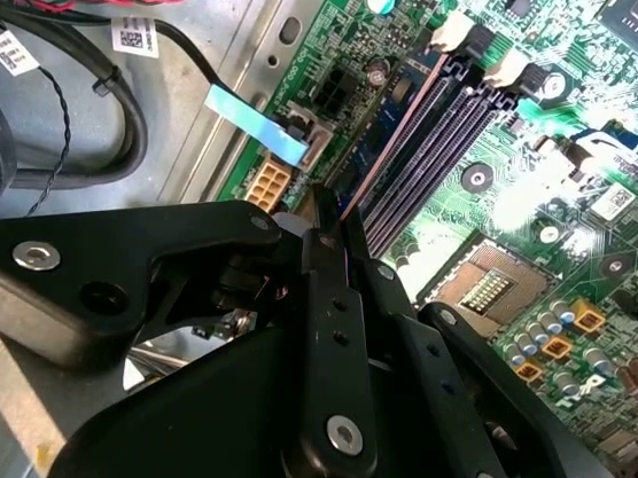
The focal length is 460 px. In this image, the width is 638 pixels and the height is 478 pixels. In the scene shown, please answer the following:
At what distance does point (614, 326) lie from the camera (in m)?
0.209

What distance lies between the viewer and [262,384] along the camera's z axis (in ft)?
0.245

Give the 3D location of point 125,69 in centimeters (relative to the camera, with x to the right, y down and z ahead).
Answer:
(-7.2, -6.3, 16.4)

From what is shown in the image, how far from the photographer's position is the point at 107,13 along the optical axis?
14.5 centimetres

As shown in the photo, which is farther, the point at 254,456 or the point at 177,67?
the point at 177,67

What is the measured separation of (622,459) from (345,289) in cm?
23.2

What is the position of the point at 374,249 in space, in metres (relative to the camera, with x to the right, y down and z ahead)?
(0.022, 0.004, 0.181)

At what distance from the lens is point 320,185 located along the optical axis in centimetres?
16.5

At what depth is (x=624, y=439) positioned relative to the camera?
241 mm

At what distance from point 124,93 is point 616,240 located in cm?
19.9

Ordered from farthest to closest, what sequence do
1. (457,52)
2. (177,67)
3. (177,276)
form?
(177,67), (457,52), (177,276)

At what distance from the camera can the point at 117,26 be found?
0.451 ft

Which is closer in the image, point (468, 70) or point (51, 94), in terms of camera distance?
point (468, 70)

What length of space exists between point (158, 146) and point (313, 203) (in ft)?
0.237

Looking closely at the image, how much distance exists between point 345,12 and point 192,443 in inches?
5.16

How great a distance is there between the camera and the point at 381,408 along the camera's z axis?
0.080 meters

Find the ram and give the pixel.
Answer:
(379, 131)

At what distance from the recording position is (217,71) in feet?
0.541
